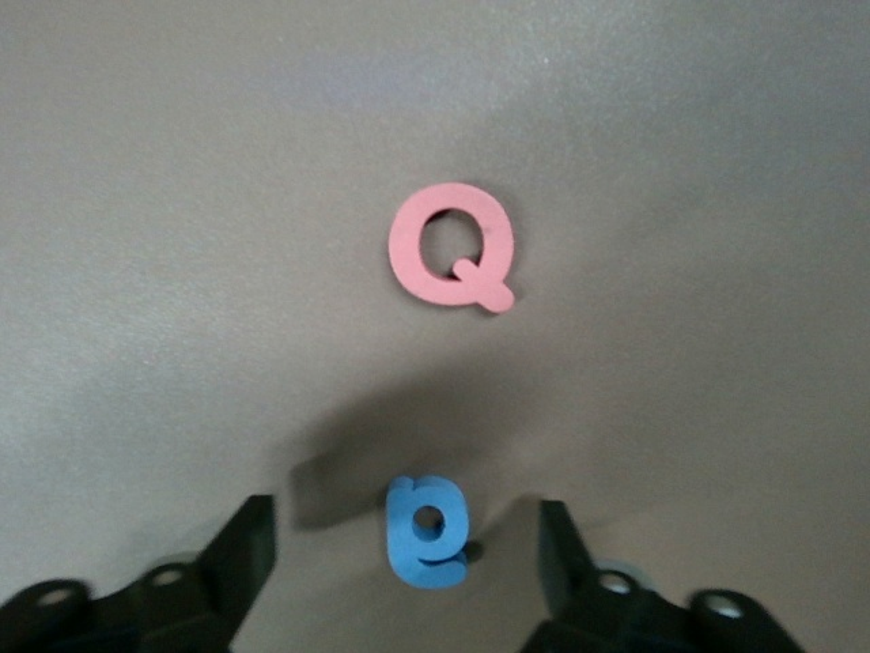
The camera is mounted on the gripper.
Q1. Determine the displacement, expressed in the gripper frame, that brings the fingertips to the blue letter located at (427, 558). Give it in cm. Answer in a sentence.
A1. Move the gripper 0.7 centimetres right, 0.3 centimetres down and 1.0 centimetres back.

